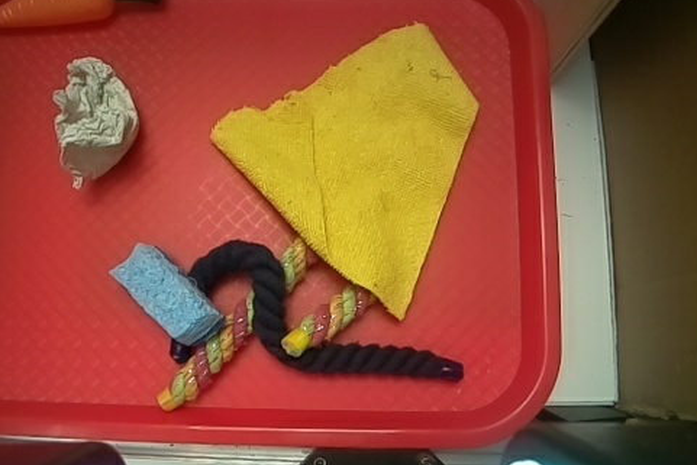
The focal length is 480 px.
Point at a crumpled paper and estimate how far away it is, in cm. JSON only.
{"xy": [94, 119], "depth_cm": 25.7}
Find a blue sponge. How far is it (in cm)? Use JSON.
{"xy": [167, 294], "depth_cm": 25.2}
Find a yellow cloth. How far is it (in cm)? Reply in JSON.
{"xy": [361, 162], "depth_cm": 28.4}
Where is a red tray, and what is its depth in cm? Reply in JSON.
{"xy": [7, 365], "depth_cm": 29.1}
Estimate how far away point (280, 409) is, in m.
0.281
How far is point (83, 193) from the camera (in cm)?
29.8
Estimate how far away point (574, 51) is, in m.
0.262
